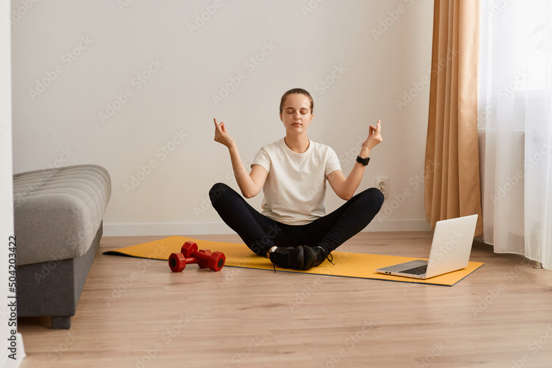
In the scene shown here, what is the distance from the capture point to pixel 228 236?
300cm

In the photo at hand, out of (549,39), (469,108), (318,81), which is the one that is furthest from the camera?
(318,81)

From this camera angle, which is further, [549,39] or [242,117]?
[242,117]

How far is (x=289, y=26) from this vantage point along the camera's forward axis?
10.1 ft

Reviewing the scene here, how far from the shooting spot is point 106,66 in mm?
2910

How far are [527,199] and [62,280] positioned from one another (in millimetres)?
1911

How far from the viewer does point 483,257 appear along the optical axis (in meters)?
2.48

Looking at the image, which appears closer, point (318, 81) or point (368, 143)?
point (368, 143)

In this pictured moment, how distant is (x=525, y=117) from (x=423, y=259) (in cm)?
81

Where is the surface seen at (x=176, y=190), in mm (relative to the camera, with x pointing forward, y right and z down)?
(3043, -612, 37)

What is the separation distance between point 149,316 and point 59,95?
71.8 inches

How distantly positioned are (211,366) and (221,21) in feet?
7.59

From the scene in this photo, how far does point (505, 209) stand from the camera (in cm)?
235

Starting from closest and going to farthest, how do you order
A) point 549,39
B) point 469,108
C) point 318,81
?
1. point 549,39
2. point 469,108
3. point 318,81

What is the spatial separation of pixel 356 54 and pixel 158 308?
7.11ft

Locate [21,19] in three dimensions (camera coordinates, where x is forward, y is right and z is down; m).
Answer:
(2.80, -1.44, -0.93)

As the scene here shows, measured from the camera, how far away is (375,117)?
3217mm

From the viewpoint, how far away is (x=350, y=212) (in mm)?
2242

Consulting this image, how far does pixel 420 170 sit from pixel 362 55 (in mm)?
853

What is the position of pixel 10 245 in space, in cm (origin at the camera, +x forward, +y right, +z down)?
(119, -64, 15)

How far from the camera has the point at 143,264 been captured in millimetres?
2268

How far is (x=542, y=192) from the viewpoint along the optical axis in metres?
2.12

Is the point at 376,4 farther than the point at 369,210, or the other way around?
the point at 376,4
